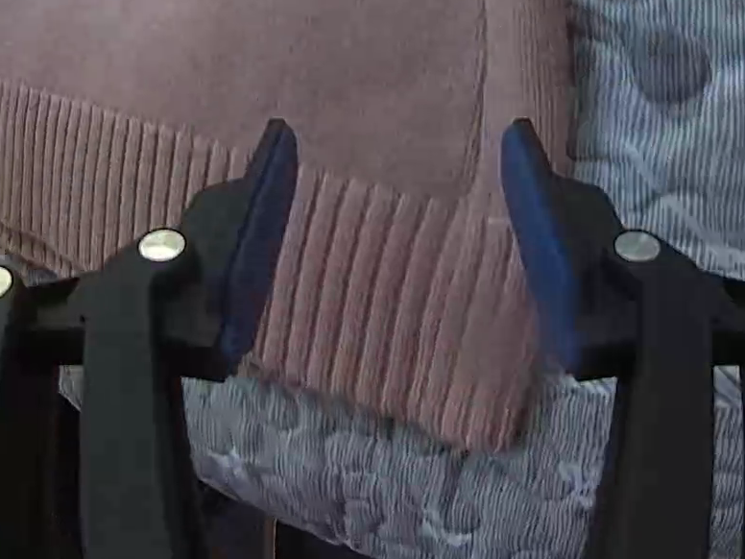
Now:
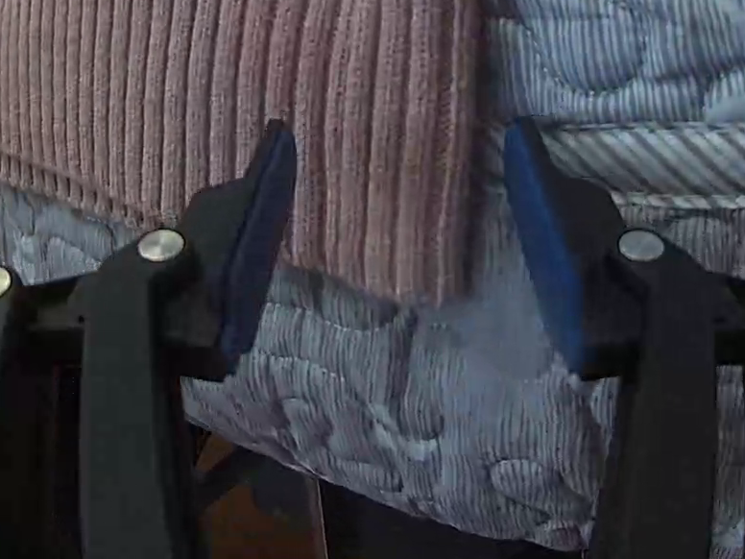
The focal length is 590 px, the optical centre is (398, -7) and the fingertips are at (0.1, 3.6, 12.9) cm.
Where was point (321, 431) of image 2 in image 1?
[374, 522]
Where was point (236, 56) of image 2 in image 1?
[349, 256]
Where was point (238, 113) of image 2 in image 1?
[346, 303]
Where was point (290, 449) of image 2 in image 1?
[336, 530]
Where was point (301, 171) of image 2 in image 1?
[397, 345]
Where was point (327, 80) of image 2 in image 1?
[430, 288]
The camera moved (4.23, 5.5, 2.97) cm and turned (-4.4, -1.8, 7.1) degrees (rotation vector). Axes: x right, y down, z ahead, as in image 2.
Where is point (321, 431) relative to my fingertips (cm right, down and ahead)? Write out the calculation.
Match in image 1: (374, 522)
Lens distortion: too large to triangulate
Depth ≈ 13.7 cm
Right of the camera ≈ -2.3 cm
Down from the camera ≈ 12.9 cm
Offset = (right, down, depth) − fingertips = (-2.3, 12.9, 13.7) − (0.1, 3.6, 12.9) = (-2.4, 9.3, 0.8) cm
If I closed now, would that point be between the fingertips? no
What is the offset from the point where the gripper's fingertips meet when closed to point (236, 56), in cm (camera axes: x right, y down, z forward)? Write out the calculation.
Match in image 1: (349, 256)
Lens distortion: noticeable, but triangulation still works here
With the camera's turn undone = (349, 256) rotated by (4.4, 1.8, -7.1) degrees = (398, 206)
Parallax in x = 398 − 236 = 162 px
Pixels from centre = 398 − 398 = 0 px
Depth = (focal length × move right − pixels from centre × move ahead) / parallax = (590 × 4.23 − 0 × 2.97) / 162 = (2495.7 − 0) / 162 = 2495.7 / 162 = 15.4 cm
Right of the camera ≈ -4.4 cm
Down from the camera ≈ 1.7 cm
Offset = (right, down, depth) − fingertips = (-4.4, 1.7, 15.4) − (0.1, 3.6, 12.9) = (-4.5, -1.9, 2.5) cm
If I closed now, would that point be between the fingertips? no
